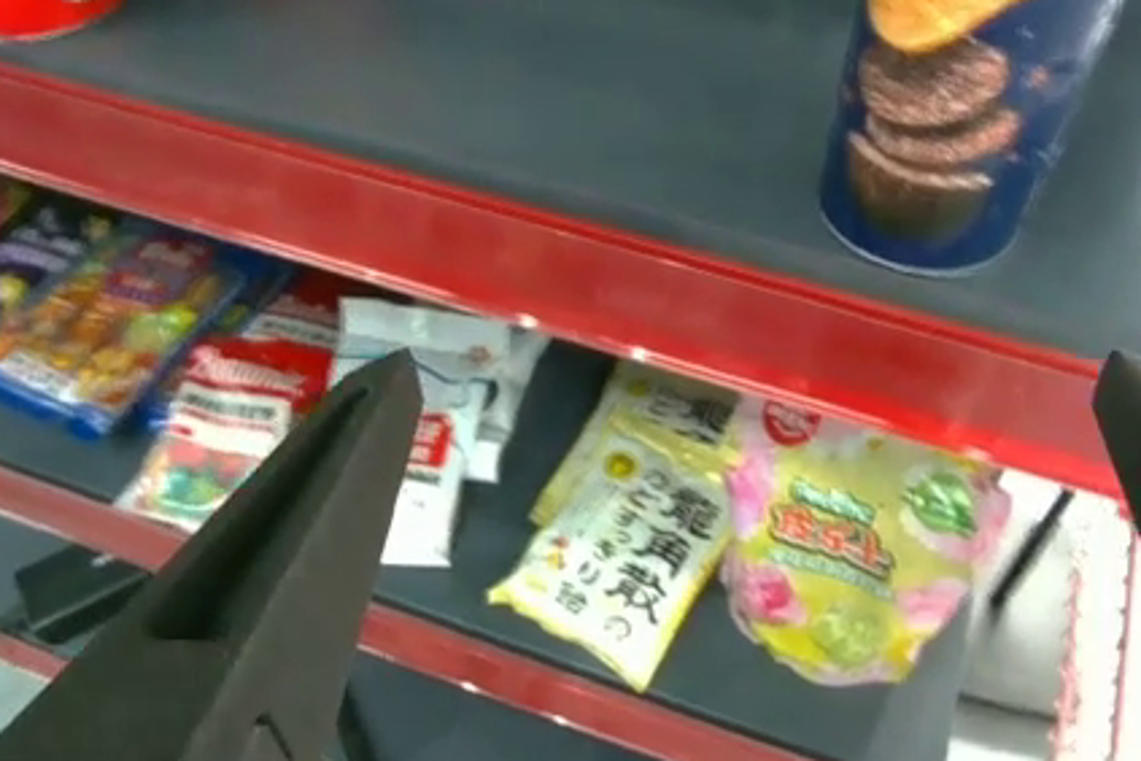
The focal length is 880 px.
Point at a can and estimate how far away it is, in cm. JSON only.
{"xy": [991, 6], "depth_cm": 20.1}
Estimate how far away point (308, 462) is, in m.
0.098
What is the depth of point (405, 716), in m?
0.979
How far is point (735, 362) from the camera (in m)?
0.281
